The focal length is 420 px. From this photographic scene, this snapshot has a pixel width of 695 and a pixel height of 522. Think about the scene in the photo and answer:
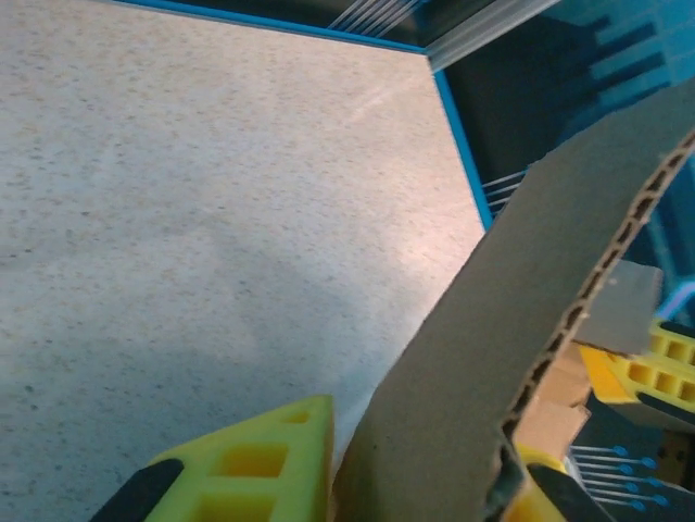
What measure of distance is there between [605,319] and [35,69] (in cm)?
41.0

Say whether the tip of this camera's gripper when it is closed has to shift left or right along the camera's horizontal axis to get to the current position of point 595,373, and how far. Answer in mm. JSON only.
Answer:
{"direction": "right", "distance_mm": 143}

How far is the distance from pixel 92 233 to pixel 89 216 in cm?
1.2

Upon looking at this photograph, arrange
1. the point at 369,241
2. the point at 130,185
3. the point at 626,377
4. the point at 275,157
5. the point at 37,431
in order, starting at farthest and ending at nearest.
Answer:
the point at 369,241 > the point at 275,157 > the point at 130,185 > the point at 37,431 > the point at 626,377

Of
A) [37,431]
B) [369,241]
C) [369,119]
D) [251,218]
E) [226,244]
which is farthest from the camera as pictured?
[369,119]

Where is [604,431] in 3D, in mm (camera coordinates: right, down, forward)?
(471, 313, 766)

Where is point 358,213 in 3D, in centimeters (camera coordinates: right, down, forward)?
(1.4, -5.7, 51.6)

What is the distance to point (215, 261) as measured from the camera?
0.366 meters

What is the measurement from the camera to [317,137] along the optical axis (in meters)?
0.491

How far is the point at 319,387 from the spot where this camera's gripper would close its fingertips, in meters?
0.339

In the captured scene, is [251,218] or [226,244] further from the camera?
[251,218]

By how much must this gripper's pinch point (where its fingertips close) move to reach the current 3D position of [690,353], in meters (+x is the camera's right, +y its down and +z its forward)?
(0.183, 0.016, 0.131)

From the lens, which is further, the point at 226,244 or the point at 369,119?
the point at 369,119

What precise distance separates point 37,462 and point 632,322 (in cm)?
36.0

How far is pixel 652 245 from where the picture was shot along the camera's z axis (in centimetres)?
65.0

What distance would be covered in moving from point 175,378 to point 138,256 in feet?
0.321

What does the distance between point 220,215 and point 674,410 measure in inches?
13.66

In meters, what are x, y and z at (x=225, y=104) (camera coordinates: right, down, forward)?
(-0.118, -0.150, 0.407)

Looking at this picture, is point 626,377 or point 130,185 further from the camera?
point 130,185

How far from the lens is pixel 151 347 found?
314mm

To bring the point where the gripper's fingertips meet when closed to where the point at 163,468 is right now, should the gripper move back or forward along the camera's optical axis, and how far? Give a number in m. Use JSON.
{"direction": "back", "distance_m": 0.032}

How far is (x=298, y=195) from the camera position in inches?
17.72

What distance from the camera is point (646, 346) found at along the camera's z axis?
23.1cm

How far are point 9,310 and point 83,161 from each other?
115 mm

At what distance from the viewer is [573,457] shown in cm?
81.5

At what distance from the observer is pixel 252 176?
41.3 cm

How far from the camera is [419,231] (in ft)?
1.976
